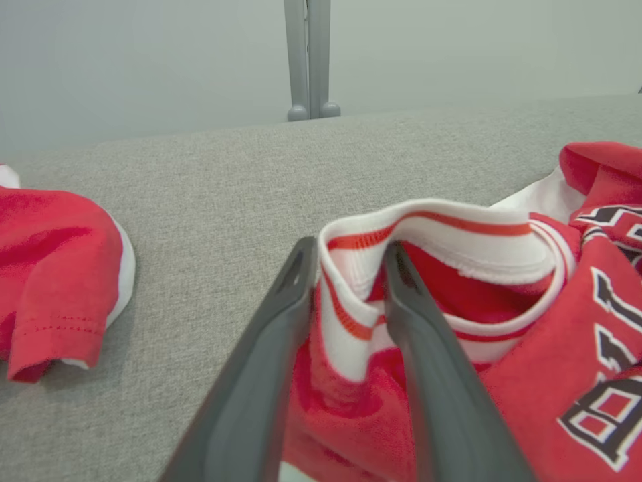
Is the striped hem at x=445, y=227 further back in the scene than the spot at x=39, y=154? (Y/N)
N.

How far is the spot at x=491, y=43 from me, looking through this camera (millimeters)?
617 millimeters.

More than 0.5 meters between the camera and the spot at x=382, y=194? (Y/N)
N.

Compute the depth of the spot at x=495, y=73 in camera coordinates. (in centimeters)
66.7 centimeters.

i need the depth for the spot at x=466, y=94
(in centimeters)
68.6 centimeters.

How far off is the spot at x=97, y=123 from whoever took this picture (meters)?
0.545 meters.

